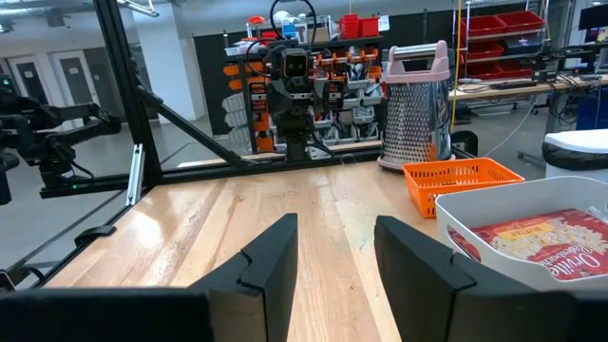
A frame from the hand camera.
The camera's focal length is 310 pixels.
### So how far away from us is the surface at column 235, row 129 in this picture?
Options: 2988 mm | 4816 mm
2988 mm

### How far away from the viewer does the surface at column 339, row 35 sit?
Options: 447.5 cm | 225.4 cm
225.4 cm

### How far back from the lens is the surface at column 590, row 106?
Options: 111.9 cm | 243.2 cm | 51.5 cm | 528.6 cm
243.2 cm

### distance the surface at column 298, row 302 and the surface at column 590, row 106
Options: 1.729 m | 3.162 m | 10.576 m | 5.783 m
3.162 m

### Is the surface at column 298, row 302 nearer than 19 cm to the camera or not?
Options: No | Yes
No

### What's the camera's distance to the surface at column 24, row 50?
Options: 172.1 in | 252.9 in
172.1 in

